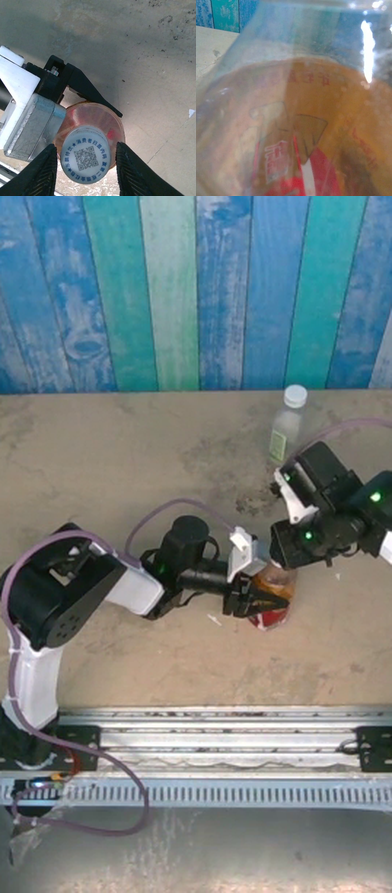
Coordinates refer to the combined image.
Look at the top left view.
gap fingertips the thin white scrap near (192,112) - 23 cm.
